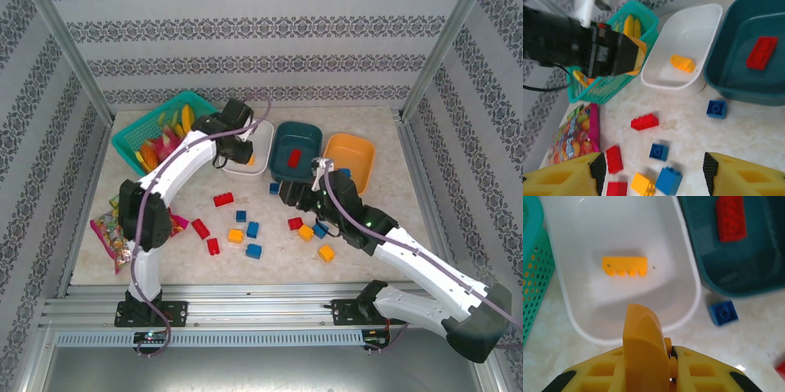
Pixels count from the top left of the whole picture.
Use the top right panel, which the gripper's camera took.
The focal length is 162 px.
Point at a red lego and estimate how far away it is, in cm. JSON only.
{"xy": [761, 51], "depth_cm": 31.4}
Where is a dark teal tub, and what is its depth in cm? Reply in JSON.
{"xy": [719, 77], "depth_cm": 35.4}
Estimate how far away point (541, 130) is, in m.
0.657
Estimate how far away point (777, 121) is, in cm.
26.9
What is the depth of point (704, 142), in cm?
31.8
